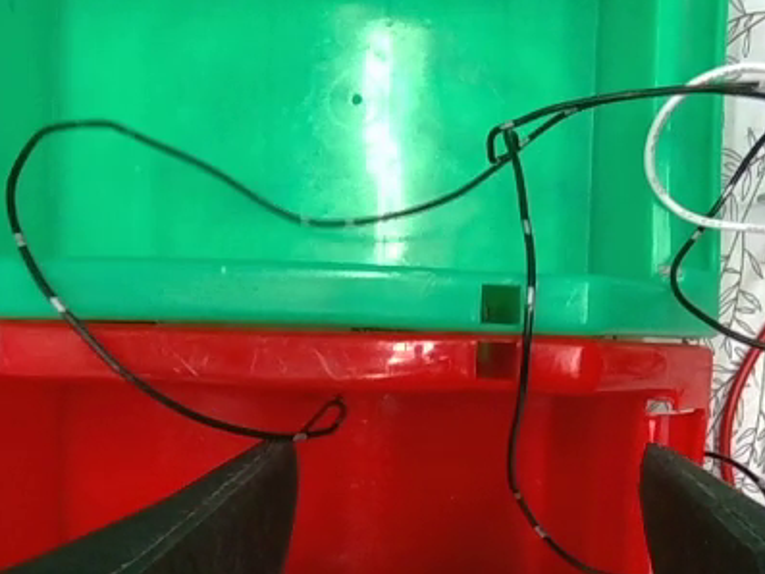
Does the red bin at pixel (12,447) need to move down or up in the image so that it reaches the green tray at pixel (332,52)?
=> Up.
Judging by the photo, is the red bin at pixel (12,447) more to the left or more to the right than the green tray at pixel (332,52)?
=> Left.
